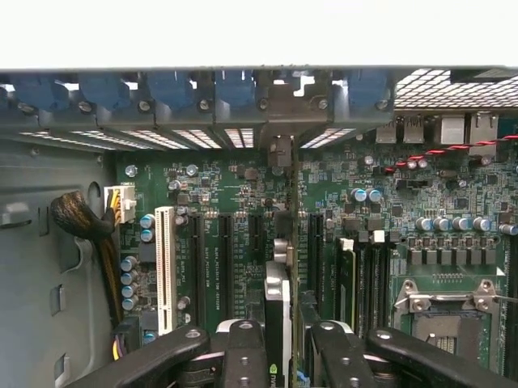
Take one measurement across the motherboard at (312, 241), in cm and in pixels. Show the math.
True size: about 27.4 cm
Endpoints: (121, 225), (509, 258)
Size in pixels = sqrt((509 - 121)^2 + (258 - 225)^2) = 389 px
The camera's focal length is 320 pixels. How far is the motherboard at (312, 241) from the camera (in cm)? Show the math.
Distance = focal length * true size / size in pixels = 320 * 27.4 / 389 = 22.5 cm
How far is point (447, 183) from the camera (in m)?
0.22
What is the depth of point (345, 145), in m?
0.22
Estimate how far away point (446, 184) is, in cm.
21.8
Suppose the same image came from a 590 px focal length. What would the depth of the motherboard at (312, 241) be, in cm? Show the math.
Distance = focal length * true size / size in pixels = 590 * 27.4 / 389 = 41.6 cm
